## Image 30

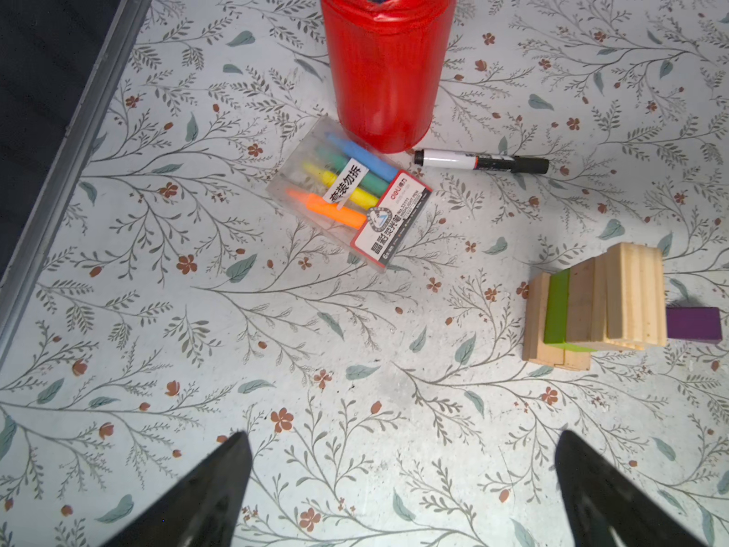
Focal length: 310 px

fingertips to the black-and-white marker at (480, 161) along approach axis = 27.8 cm
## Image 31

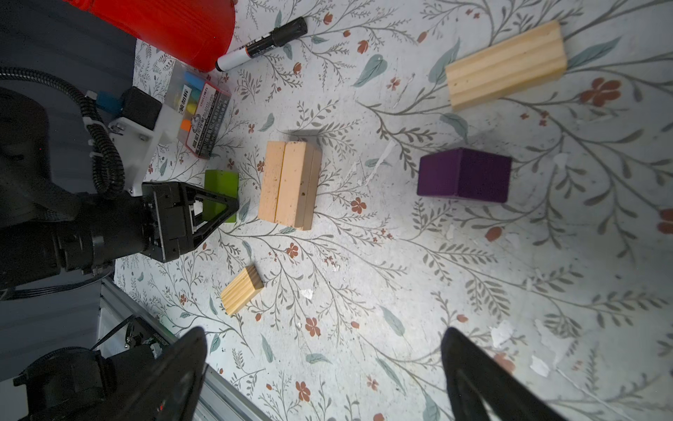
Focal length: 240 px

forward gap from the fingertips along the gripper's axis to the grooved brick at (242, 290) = 14.3 cm
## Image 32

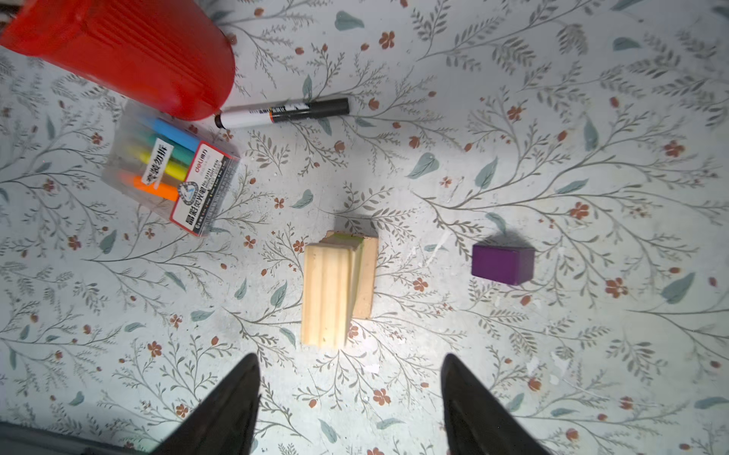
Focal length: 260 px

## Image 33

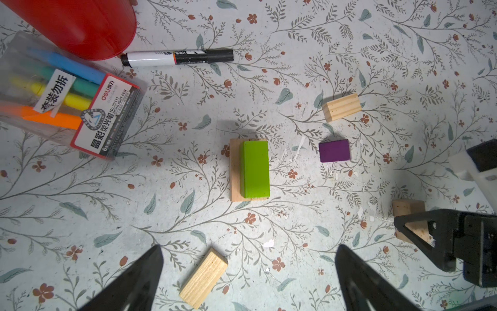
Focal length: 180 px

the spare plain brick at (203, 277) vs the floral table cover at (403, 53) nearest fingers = The spare plain brick
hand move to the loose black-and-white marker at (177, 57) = Left by 9.2 cm / up by 9.2 cm / forward by 20.5 cm
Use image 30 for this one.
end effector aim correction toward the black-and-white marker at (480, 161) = Right by 8.7 cm / up by 4.1 cm
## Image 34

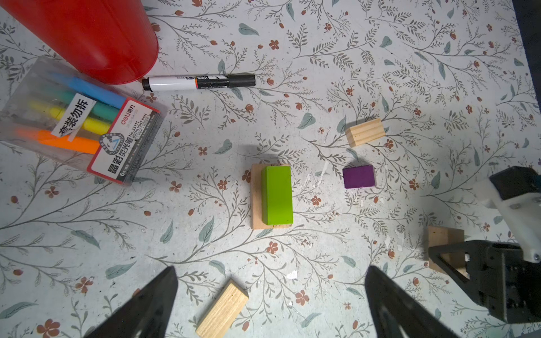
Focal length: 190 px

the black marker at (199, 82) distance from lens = 25.4 cm
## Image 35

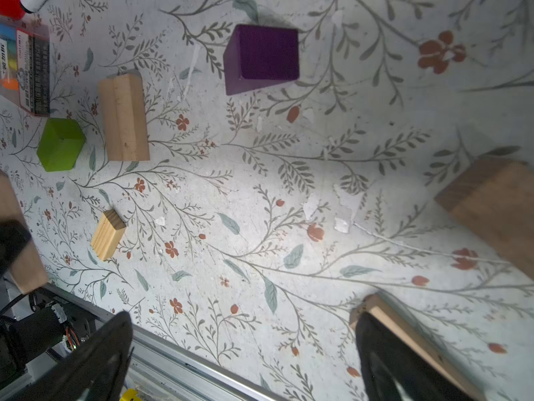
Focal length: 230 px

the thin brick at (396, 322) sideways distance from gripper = Right by 9.4 cm
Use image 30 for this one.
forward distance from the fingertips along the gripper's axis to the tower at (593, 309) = 12.2 cm
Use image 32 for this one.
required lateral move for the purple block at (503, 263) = Right
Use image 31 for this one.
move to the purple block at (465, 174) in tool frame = Right by 9.1 cm / up by 3.7 cm / forward by 7.8 cm
